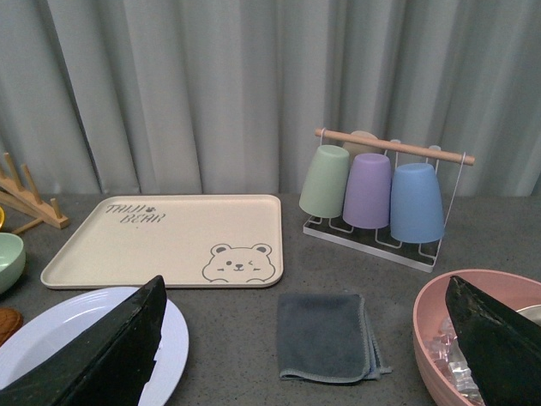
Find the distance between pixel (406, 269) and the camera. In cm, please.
55.4 centimetres.
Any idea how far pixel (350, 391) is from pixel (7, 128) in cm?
82.5 centimetres.
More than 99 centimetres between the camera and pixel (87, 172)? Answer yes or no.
No.
